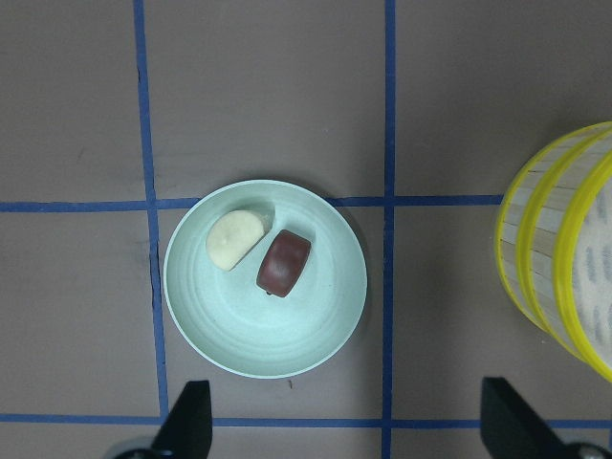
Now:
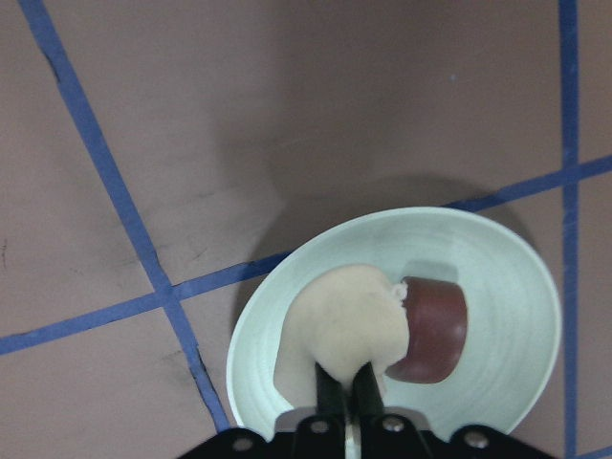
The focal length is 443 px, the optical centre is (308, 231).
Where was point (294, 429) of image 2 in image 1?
on the gripper
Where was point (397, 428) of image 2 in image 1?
on the gripper
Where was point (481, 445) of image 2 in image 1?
on the gripper
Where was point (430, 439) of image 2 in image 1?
on the gripper
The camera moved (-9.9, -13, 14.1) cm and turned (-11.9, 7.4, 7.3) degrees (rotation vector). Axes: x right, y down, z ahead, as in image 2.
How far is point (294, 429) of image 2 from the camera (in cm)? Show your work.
Same point in image 1: it moves with the camera, so can't triangulate
Depth ≈ 11.8 cm
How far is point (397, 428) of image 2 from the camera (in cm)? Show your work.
Same point in image 1: it moves with the camera, so can't triangulate
Depth ≈ 11.1 cm
